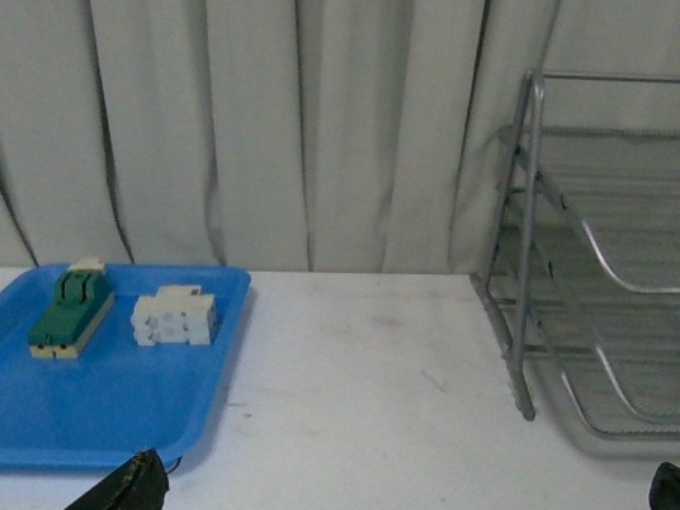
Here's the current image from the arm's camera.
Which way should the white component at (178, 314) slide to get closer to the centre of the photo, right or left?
right
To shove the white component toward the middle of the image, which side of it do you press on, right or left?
left
